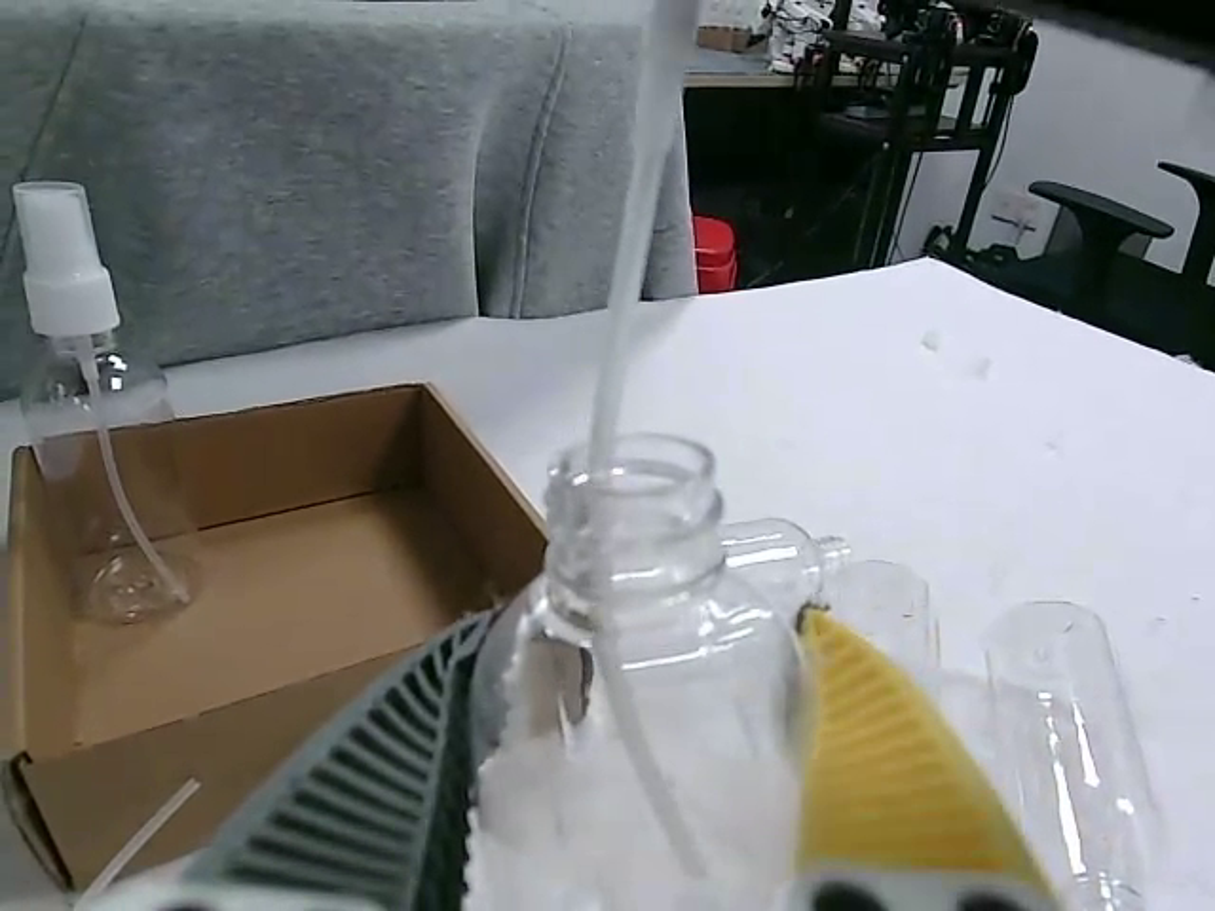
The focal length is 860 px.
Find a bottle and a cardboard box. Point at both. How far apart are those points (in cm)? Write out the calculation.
Bottle: at (111, 530), depth ≈ 30.3 cm
Cardboard box: at (128, 710), depth ≈ 27.5 cm
Difference across the image ≈ 5.9 cm
Depth difference = 30.3 − 27.5 = 2.8 cm
Distance = √(difference across the image² + depth difference²) = √(5.9² + 2.8²) = 6.5 cm
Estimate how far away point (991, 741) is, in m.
0.29
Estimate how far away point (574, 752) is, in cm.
9.9
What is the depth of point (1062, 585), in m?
0.37
